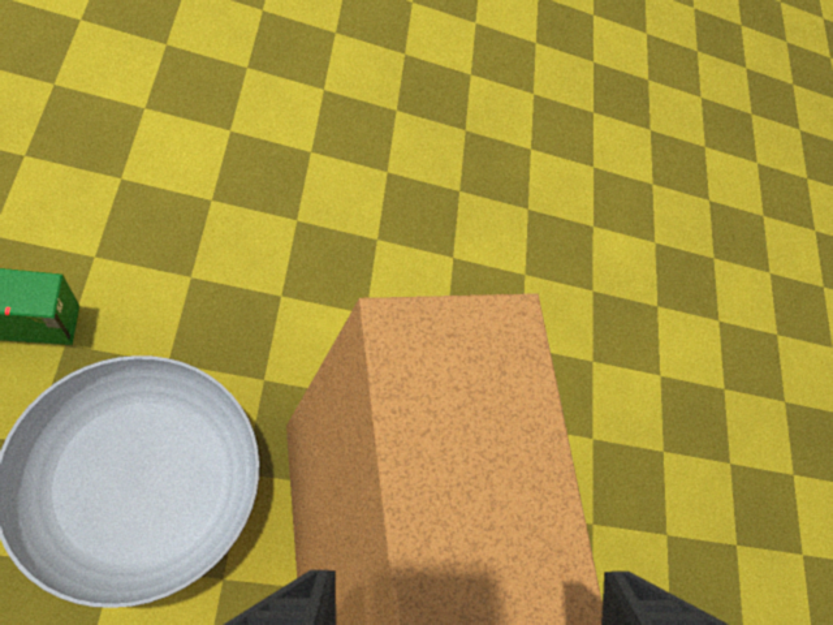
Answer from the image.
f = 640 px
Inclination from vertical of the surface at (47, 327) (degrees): 0
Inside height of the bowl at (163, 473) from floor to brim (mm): 31
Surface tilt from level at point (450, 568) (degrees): 0
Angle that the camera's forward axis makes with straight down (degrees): 26
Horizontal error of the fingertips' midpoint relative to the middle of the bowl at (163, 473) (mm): 97
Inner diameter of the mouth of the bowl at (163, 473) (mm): 108
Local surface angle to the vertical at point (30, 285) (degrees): 90
